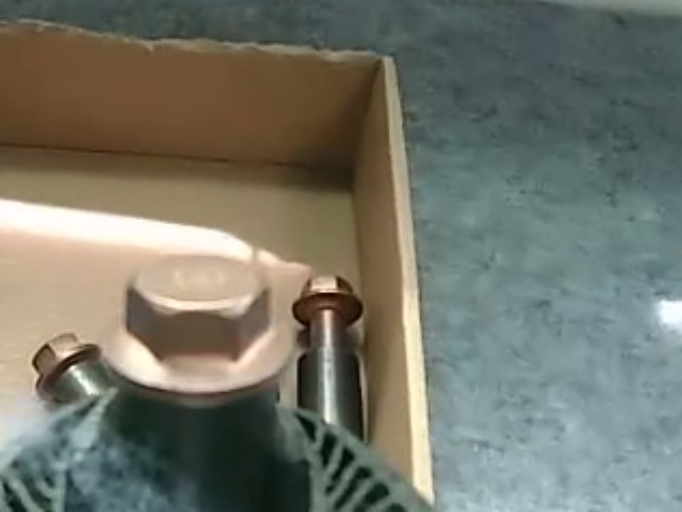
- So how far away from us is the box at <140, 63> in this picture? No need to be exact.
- 30 cm.
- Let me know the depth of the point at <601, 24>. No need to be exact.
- 41 cm.
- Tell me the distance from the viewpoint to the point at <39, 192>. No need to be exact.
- 31 cm.
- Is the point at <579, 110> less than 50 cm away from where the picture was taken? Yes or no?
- Yes.
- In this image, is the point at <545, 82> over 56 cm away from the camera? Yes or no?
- No.
